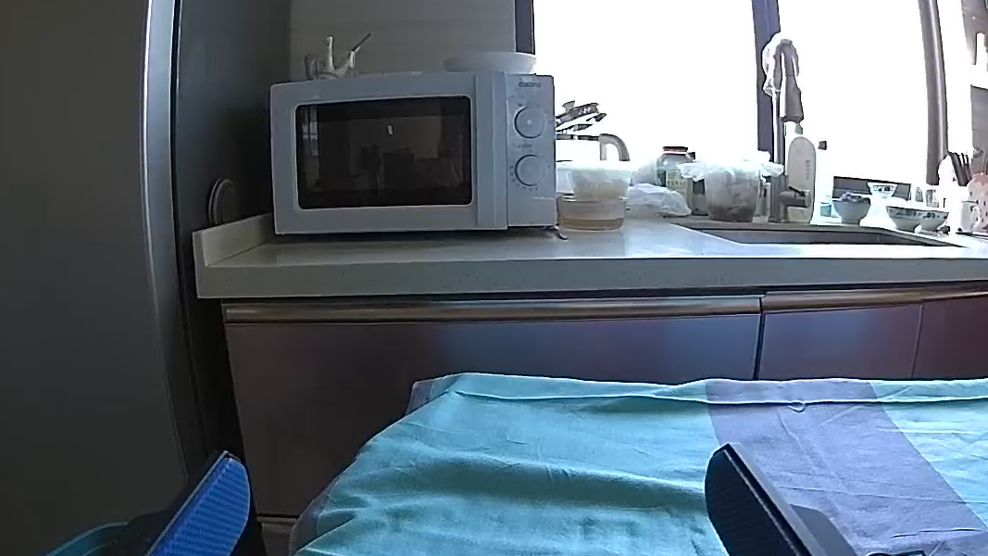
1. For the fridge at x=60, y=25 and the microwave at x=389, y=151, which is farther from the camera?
My answer is the microwave.
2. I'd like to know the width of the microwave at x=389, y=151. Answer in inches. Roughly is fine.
It measures about 9 in.
